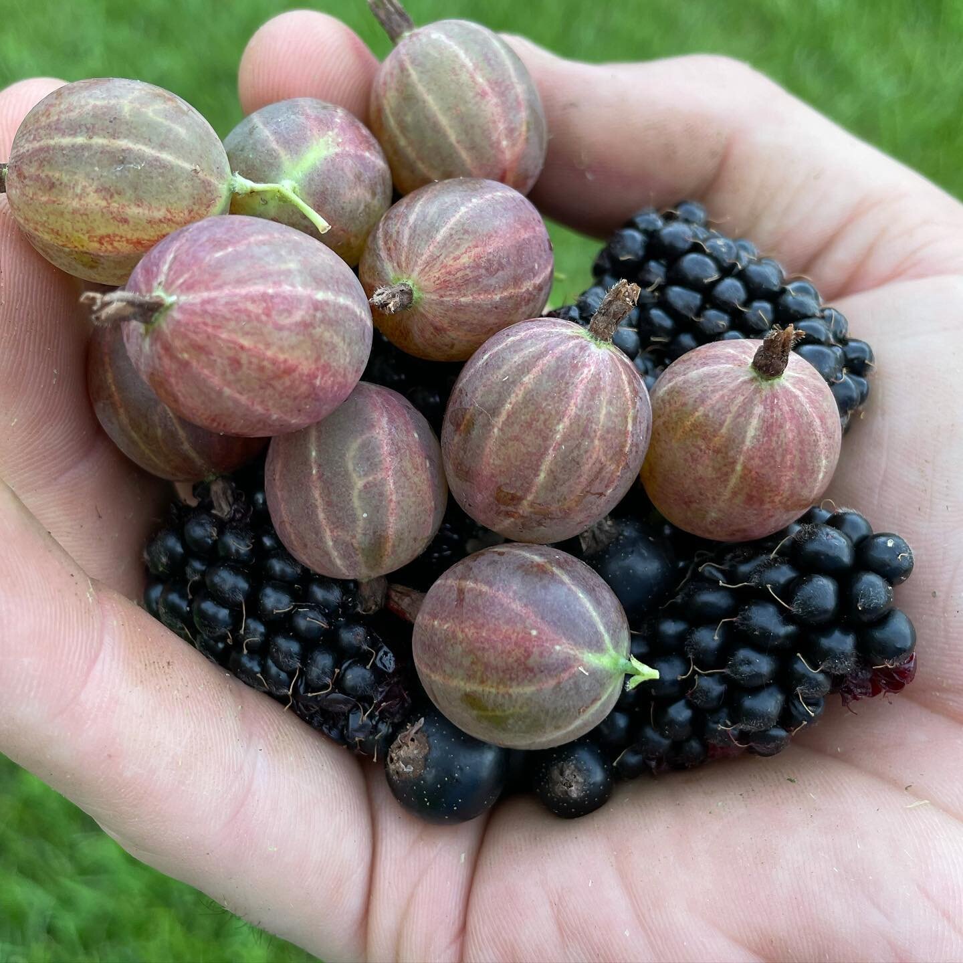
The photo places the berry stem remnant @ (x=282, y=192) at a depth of 11 centimetres.
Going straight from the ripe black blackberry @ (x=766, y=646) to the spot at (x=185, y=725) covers 5 centimetres.
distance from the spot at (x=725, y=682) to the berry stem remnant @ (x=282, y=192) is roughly 5 centimetres
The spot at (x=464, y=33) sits 12 centimetres from the camera.
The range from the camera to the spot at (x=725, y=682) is 11 centimetres.
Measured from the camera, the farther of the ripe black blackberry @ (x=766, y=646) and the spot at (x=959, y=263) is the spot at (x=959, y=263).
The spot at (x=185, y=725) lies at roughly 11 centimetres from the camera.
